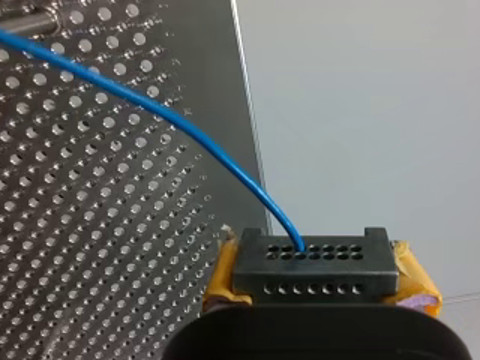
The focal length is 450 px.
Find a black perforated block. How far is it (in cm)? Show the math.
Location: (317, 260)
Opposite edges: (234, 266), (395, 266)
Span in pixels = 395 − 234 = 161 px
True span ≈ 4.0 cm
Depth = focal length × true span / span in pixels = 450 × 4.0 / 161 = 11.2 cm
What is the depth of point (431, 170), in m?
1.171
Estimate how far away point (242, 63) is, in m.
0.361
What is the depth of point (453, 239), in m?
1.290
